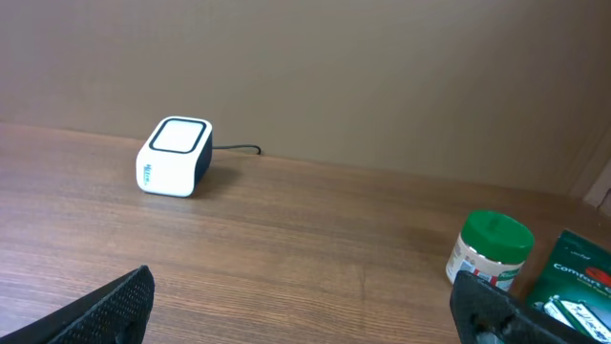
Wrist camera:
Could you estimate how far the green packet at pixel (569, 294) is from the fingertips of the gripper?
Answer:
Around 381 mm
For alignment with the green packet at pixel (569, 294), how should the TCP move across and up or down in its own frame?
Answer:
Right by 284 mm, down by 185 mm
